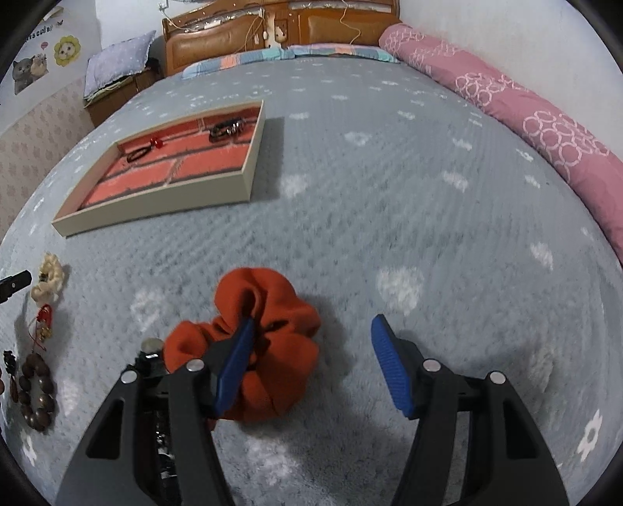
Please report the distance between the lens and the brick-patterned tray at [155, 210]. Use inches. Approximately 8.5 in.
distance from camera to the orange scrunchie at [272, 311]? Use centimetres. Roughly 11.5 cm.
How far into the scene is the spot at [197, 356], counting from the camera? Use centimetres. The spot at [197, 356] sits about 10.9 cm away.
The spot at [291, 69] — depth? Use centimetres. Close to 75.9 cm.
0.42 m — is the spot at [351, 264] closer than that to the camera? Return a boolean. true
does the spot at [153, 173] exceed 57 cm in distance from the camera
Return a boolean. false
